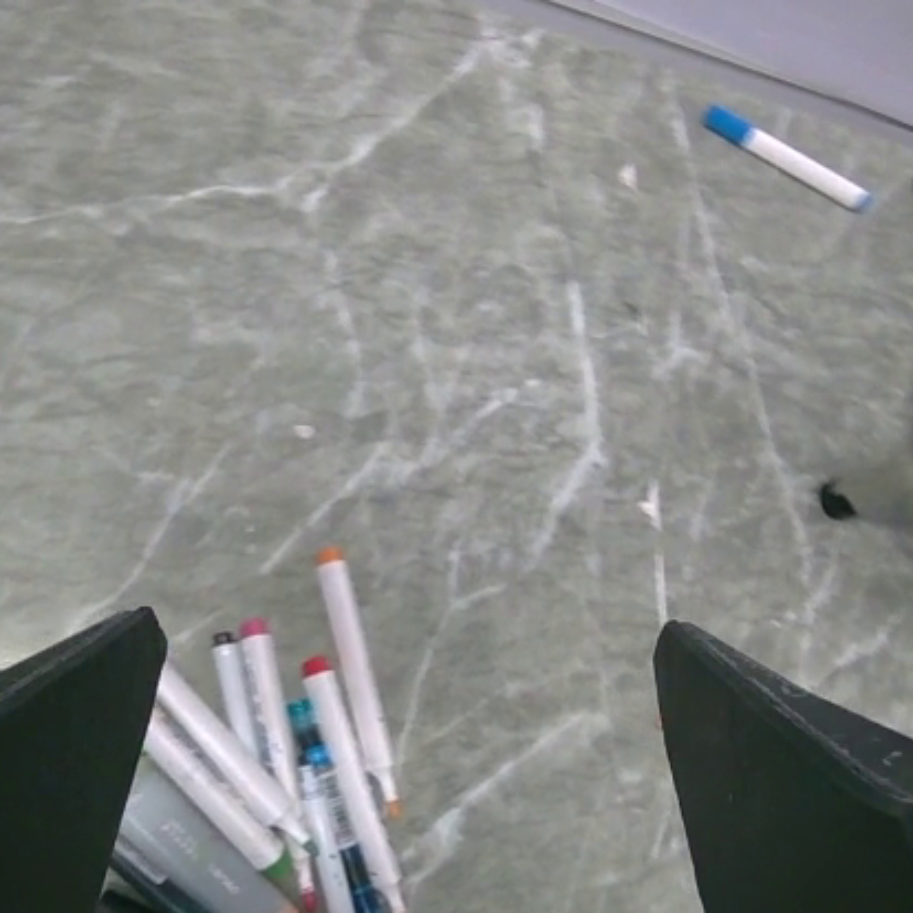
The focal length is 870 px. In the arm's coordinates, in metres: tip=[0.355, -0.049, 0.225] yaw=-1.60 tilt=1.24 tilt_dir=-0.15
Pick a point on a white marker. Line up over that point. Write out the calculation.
White marker: pixel (334, 574)
Where the gripper would land: (242, 742)
Gap right in the picture ≈ 0.032 m
Gap up in the picture ≈ 0.070 m
Picture right, in the arm's axes = (cos(yaw), sin(yaw)) = (cos(-1.60), sin(-1.60)) = (-0.029, -1.000)
Picture up, in the arm's axes = (-sin(yaw), cos(yaw)) = (1.000, -0.029)
Move = gap right · picture right + gap up · picture up = 0.032 · (-0.029, -1.000) + 0.070 · (1.000, -0.029) = (0.069, -0.034) m
New position = tip + move = (0.355, -0.049) + (0.069, -0.034) = (0.424, -0.083) m
Length of the move = √(0.069² + (-0.034)²) = 0.077 m
Lined up before the move (within 0.02 m)? 0.077 ≥ 0.02, so no
